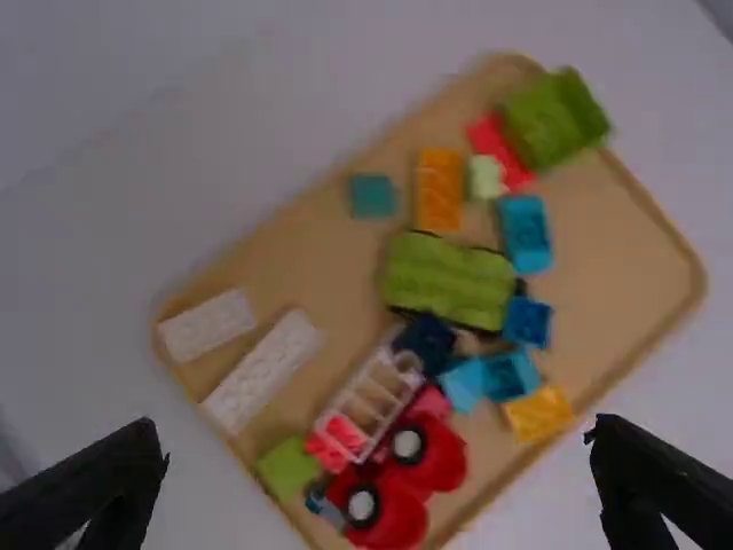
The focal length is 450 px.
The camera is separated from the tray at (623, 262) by 37cm.
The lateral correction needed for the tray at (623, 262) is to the right.
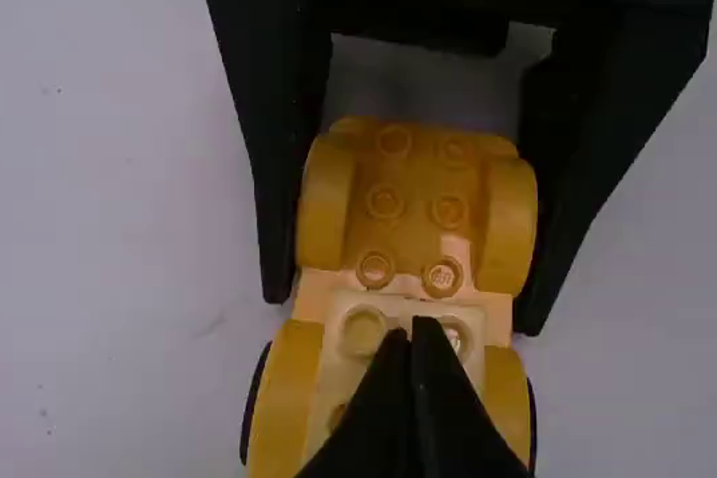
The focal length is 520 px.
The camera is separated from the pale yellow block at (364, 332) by 11cm.
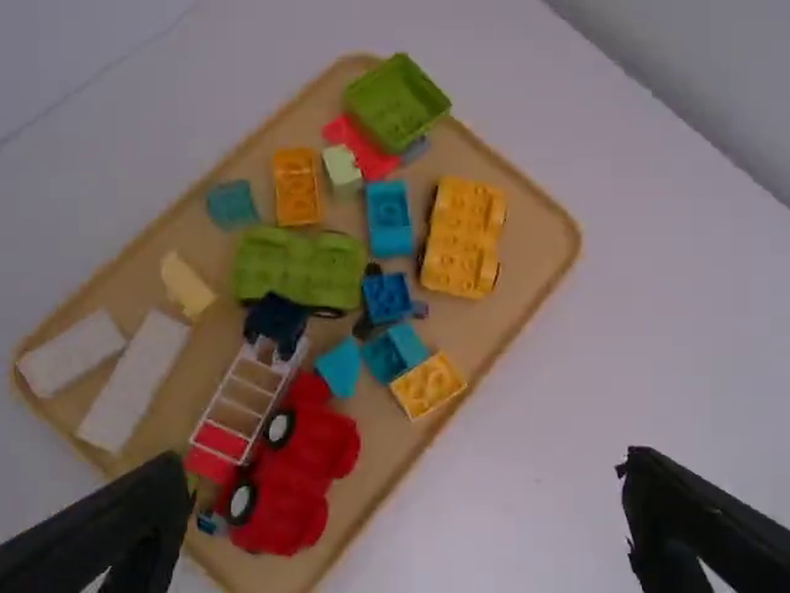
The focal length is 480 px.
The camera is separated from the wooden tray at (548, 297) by 40cm.
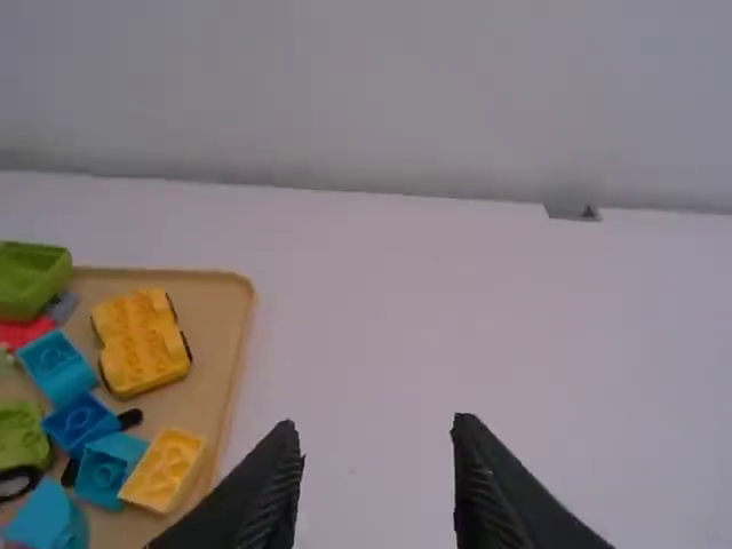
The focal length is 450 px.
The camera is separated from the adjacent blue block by 33cm.
